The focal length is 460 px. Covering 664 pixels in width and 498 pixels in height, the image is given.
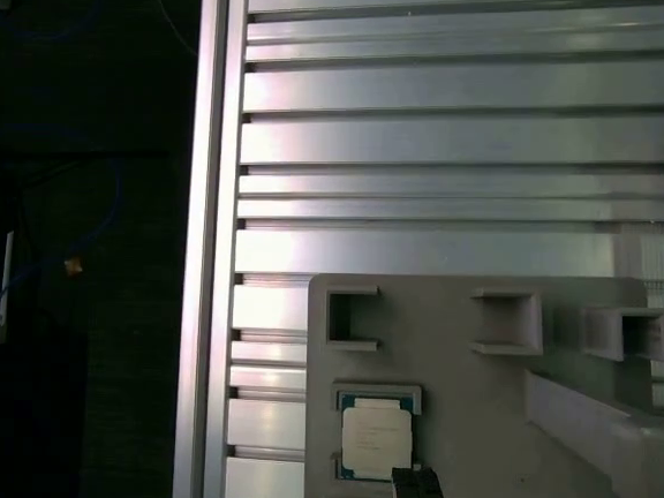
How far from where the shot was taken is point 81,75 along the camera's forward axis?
4.381 feet

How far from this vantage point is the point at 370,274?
30.9cm

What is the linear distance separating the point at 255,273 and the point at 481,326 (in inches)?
6.23

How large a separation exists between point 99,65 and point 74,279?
2.072 ft

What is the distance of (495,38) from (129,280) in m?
1.193

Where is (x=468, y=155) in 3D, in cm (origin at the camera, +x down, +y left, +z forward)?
(-6.5, -9.5, 31.8)

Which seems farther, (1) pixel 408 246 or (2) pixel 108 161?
(2) pixel 108 161

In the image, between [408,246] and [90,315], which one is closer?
[408,246]

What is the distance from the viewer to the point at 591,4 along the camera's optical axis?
32.2 cm

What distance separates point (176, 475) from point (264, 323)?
0.404ft

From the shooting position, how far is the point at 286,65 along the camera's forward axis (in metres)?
0.331

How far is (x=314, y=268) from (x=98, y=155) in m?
1.225

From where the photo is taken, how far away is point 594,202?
314 millimetres

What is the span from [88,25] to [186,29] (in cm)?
30.1

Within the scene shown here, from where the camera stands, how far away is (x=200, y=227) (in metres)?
0.318

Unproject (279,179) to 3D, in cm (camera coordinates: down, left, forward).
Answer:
(-4.9, 3.7, 32.2)

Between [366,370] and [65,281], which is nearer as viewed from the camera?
[366,370]

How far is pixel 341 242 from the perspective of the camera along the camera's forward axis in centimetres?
31.5

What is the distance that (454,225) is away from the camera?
31.5cm

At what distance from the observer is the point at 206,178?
320 mm

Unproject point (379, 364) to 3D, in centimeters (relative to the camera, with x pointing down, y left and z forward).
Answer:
(7.8, -3.2, 30.4)
